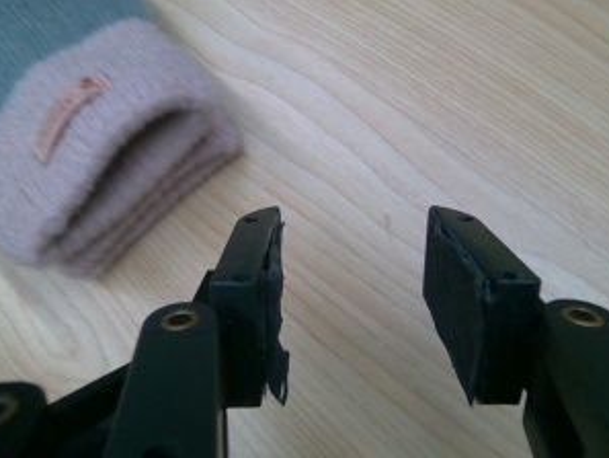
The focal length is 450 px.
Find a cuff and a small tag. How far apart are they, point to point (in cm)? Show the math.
Cuff: at (107, 159), depth: about 12.9 cm
Small tag: at (70, 113), depth: about 13.2 cm
Difference across the image: about 1.9 cm
Depth difference = 13.2 - 12.9 = 0.3 cm
Straight-line distance = sqrt(difference across the image^2 + depth difference^2) = sqrt(1.9^2 + 0.3^2) = 1.9 cm
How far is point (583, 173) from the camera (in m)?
0.166
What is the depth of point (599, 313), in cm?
6.9
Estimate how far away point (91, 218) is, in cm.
13.5
